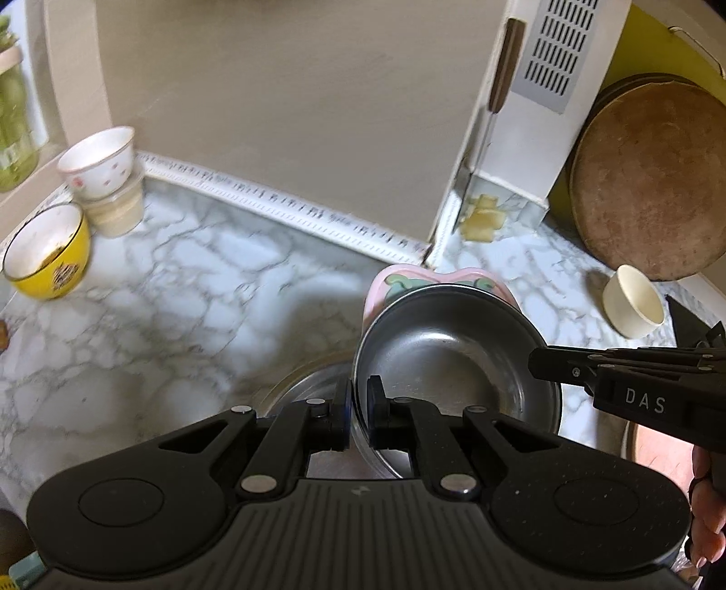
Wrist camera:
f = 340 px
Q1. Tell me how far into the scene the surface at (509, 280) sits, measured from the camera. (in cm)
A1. Roughly 42.2 cm.

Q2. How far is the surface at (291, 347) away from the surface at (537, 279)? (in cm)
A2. Estimated: 34.5 cm.

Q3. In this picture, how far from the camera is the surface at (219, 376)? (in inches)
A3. It's roughly 11.4 in from the lens.

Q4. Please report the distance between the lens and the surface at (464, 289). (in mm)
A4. Its depth is about 190 mm.

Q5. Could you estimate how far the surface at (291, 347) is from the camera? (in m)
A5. Somewhere near 0.321 m.

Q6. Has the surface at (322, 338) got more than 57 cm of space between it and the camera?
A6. no

